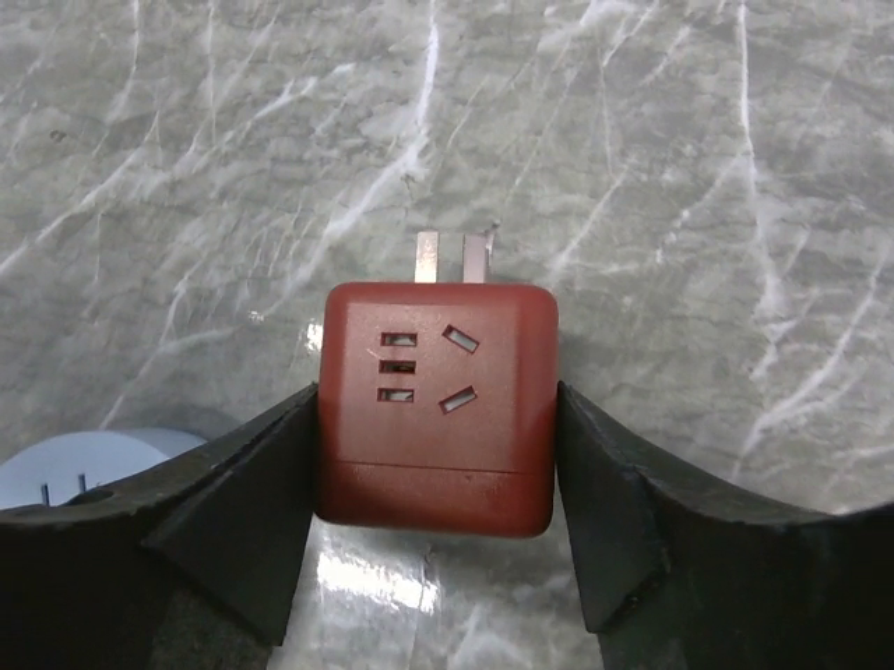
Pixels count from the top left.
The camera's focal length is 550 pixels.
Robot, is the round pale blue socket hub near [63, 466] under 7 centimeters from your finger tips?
no
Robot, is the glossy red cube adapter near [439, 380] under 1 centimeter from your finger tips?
no
